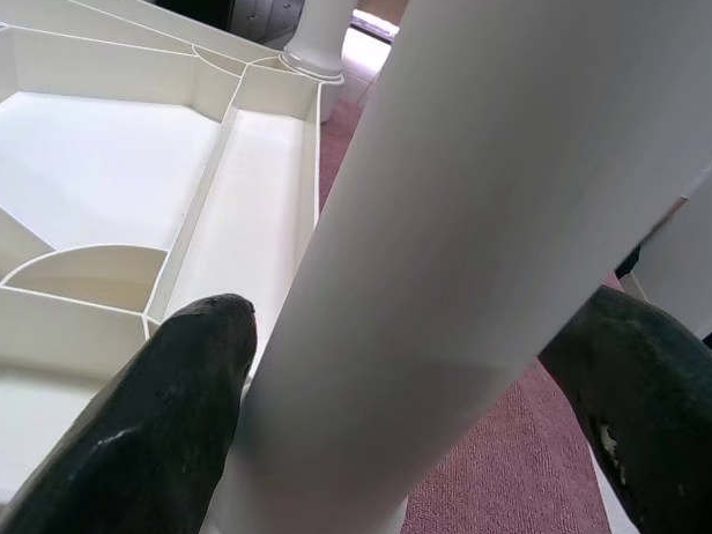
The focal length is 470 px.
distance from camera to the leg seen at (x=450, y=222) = 56 mm
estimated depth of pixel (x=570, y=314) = 63 mm
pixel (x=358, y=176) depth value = 65 mm
